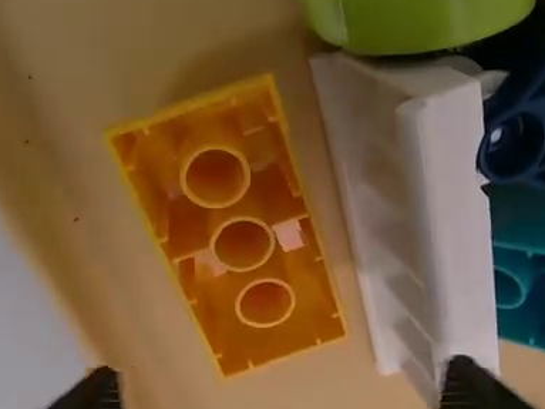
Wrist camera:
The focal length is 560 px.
What's the straight distance from the surface at column 372, row 368 over to the orange-yellow brick at column 242, row 247? Reply in plain English.
0.078 metres
Less than 0.069 metres between the lens and the surface at column 538, row 301?
No.
depth from camera for the surface at column 255, row 211
Reply in plain English.
It's roughly 0.116 metres from the lens.
Camera-to-orange-yellow brick at column 242, row 247 range? Reply in plain English.
0.121 metres from the camera.
what is distance of the surface at column 302, row 46 to the camera
Reply in plain English.
It's roughly 0.125 metres from the lens.
Give me the range from the camera to the surface at column 372, row 368. Reply in plain English.
It's 0.175 metres away.
If you measured from the camera, would the surface at column 113, row 319 or the surface at column 97, row 34 be closer? Reply in plain English.
The surface at column 97, row 34 is closer to the camera.
